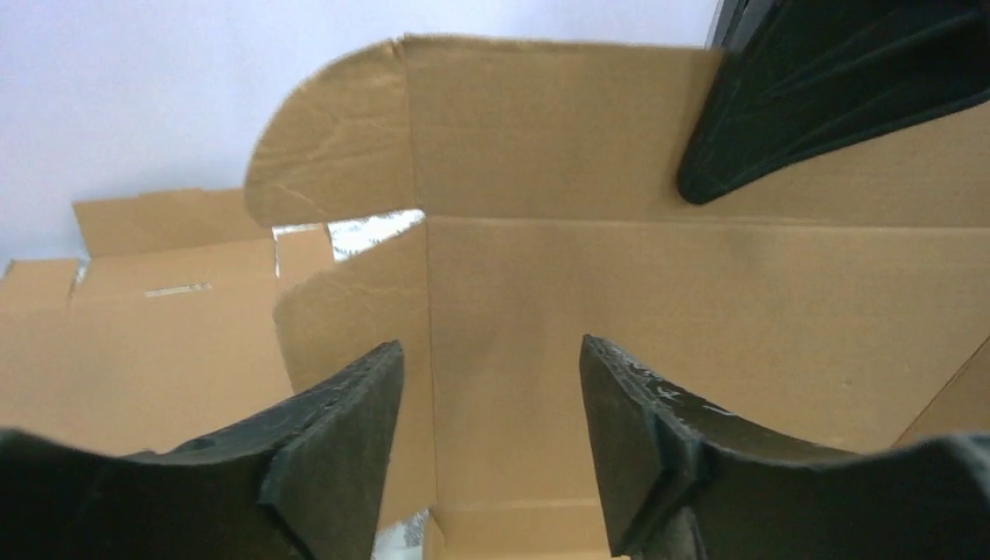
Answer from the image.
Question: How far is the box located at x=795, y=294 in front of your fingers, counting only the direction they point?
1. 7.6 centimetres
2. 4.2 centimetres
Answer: 2.

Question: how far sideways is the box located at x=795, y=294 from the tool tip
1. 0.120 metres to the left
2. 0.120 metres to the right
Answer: 2.

